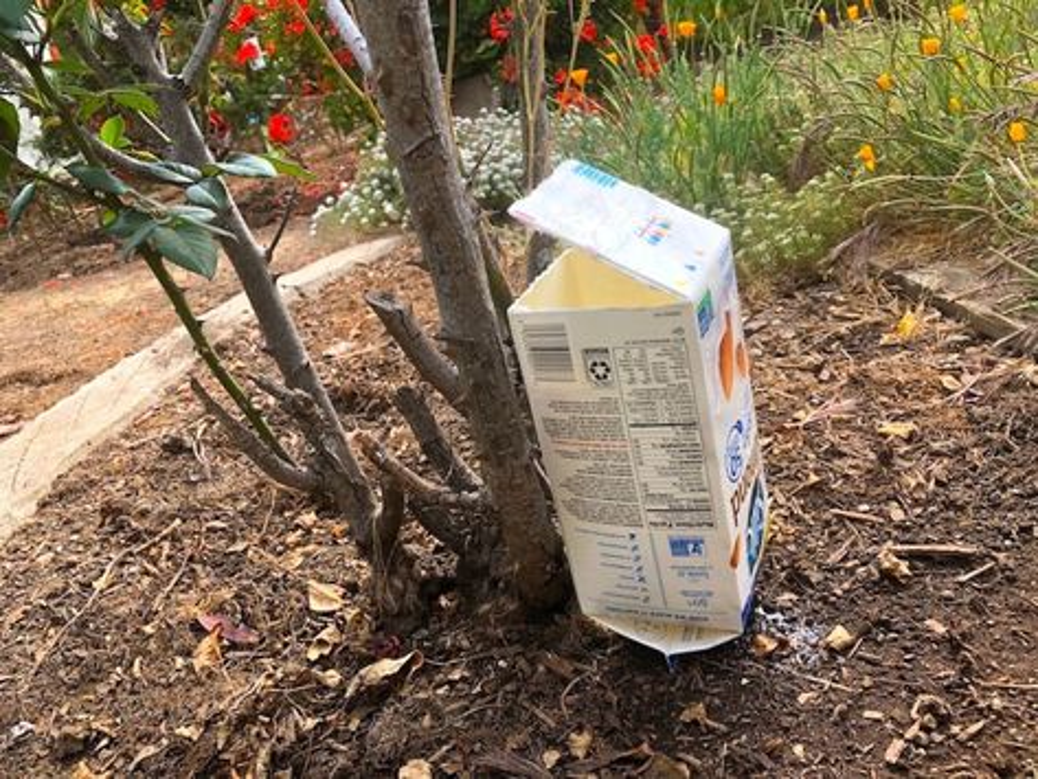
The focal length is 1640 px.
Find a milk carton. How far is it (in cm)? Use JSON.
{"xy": [646, 411], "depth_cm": 74.1}
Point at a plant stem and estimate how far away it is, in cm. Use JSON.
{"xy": [209, 352], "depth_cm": 84.8}
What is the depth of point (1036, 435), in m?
0.95
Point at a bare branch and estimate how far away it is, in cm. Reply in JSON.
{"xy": [415, 479], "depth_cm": 82.6}
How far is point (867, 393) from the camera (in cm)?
104.6
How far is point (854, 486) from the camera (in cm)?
93.5
